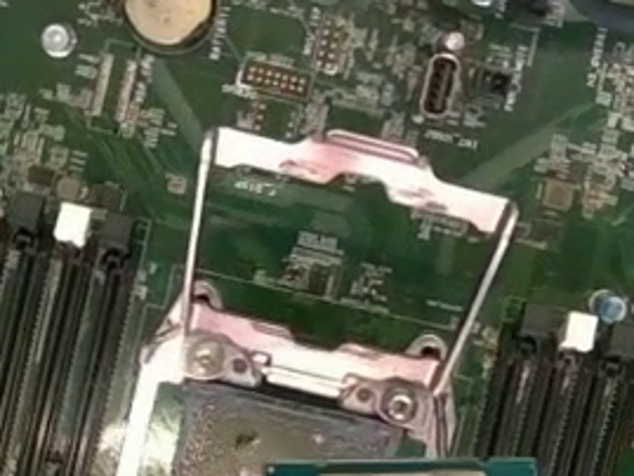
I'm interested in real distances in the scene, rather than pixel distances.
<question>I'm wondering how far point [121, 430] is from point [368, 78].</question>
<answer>Around 4.0 inches.</answer>
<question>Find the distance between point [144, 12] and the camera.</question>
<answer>Approximately 8.5 inches.</answer>
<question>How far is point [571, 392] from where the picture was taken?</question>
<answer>Point [571, 392] sits about 8.7 inches away.</answer>
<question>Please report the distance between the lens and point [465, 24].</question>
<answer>Point [465, 24] sits about 8.7 inches away.</answer>
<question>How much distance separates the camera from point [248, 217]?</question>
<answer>Maybe 8.8 inches.</answer>
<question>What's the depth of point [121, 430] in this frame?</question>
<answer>Looks like 8.8 inches.</answer>
